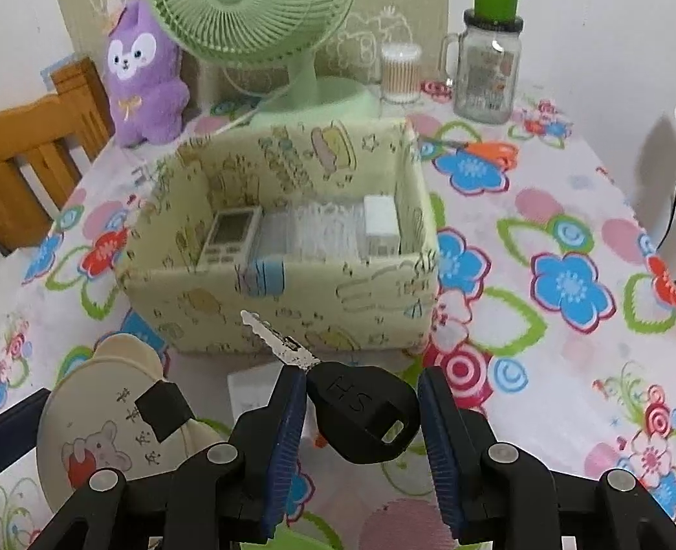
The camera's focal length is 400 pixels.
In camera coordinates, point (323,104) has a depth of 47.7 cm.
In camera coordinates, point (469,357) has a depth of 27.0 cm.
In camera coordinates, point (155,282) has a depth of 21.6 cm.
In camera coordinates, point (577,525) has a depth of 5.9 cm.
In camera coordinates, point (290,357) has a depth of 13.3 cm.
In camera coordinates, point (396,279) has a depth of 21.3 cm.
